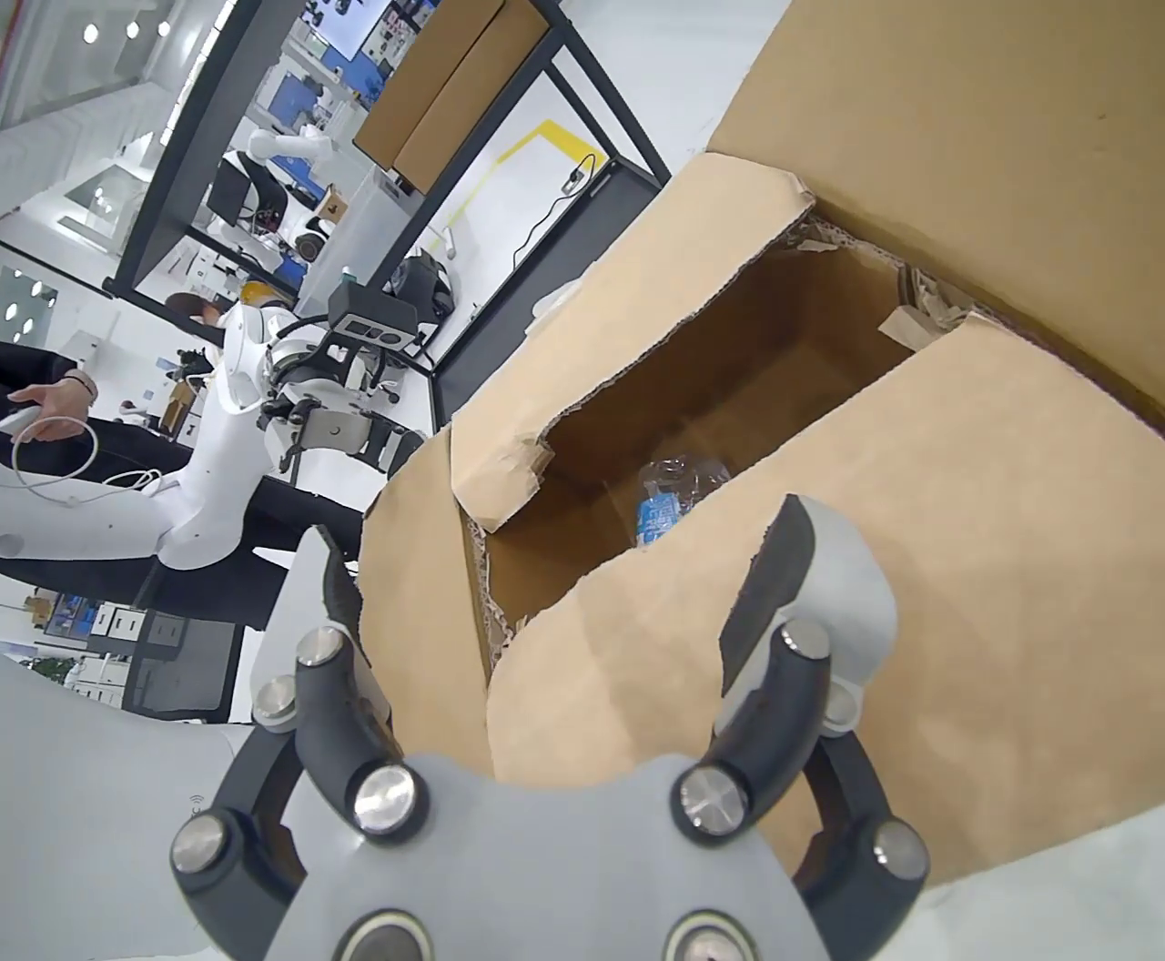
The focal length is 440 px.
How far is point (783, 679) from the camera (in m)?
0.067
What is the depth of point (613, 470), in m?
0.404
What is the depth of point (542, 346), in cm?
26.4
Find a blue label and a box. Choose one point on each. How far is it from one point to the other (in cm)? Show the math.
Blue label: at (657, 511), depth ≈ 28.9 cm
Box: at (471, 45), depth ≈ 59.2 cm
Difference across the image ≈ 68.2 cm
Depth difference = 59.2 − 28.9 = 30.3 cm
Distance = √(difference across the image² + depth difference²) = √(68.2² + 30.3²) = 74.6 cm
